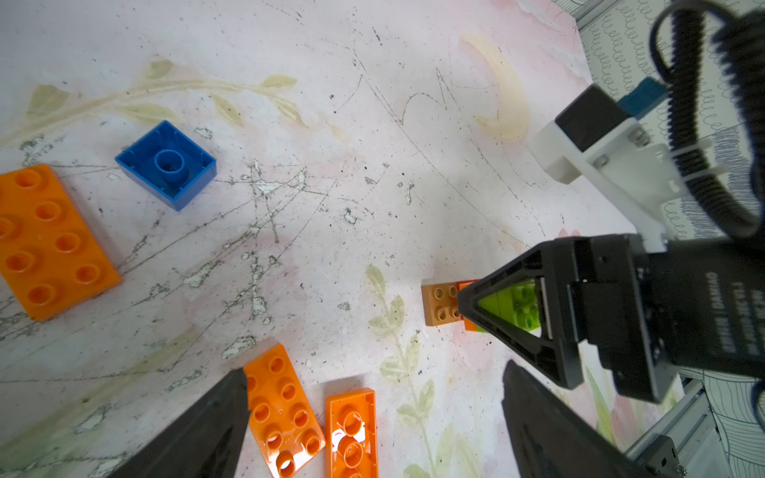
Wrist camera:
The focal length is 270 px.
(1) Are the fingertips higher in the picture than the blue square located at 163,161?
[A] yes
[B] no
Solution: B
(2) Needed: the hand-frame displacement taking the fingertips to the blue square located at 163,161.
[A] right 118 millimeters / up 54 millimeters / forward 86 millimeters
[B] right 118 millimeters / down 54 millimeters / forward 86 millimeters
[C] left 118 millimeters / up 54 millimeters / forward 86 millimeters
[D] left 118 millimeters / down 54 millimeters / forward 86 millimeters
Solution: C
